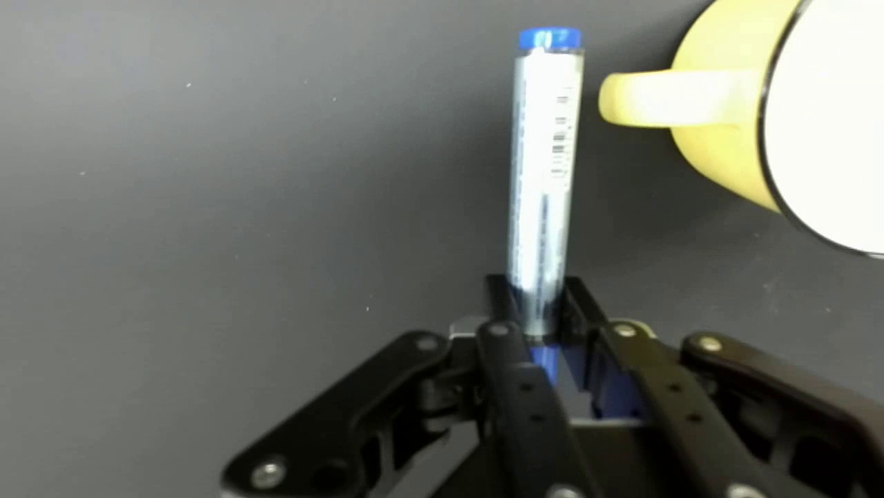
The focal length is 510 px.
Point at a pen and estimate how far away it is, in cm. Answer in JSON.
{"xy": [546, 153], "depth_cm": 14.1}
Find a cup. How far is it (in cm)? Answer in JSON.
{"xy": [722, 41], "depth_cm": 16.2}
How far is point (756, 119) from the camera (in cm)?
13.5
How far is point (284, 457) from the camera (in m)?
0.085
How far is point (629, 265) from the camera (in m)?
0.245
